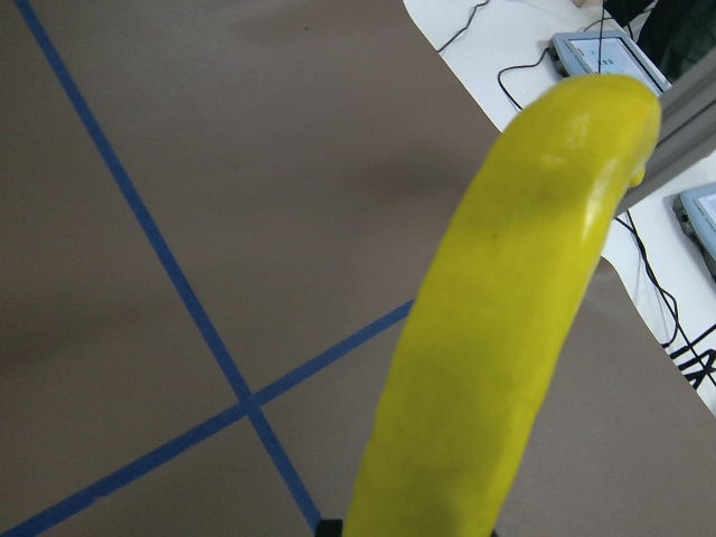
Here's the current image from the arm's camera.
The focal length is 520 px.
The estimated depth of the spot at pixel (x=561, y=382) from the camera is forty-six centimetres.
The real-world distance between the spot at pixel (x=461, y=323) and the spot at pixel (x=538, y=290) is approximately two centimetres.
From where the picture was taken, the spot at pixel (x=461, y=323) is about eleven centimetres away.
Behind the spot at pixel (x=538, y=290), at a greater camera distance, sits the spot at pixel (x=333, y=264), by thirty-one centimetres.
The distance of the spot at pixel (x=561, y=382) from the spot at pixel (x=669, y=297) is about thirty-nine centimetres.
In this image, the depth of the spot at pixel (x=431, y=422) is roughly twelve centimetres.
